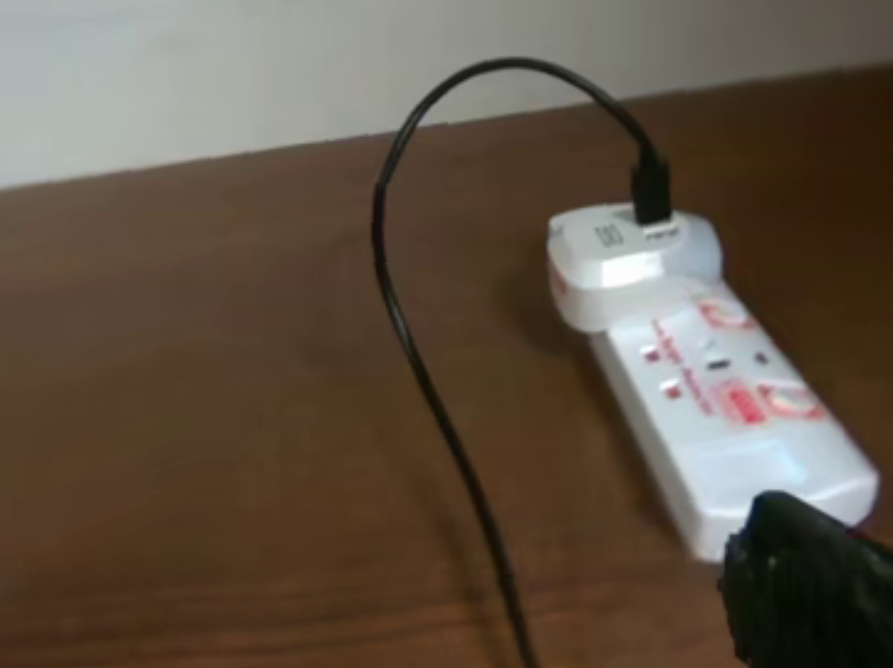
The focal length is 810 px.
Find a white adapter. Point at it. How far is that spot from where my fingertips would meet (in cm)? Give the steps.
Where the fingertips would meet: at (359, 525), depth ≈ 9.5 cm
White adapter: at (740, 434), depth ≈ 28.6 cm
Forward = object depth − fingertip depth = 28.6 − 9.5 = 19.1 cm
Right of the fingertips ≈ 13.6 cm
Down from the fingertips ≈ 3.8 cm
Distance = √(forward² + right² + down²) = √(19.1² + 13.6² + 3.8²) = 23.8 cm
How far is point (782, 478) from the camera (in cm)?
26.8
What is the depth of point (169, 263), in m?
0.494
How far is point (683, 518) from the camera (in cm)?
28.0
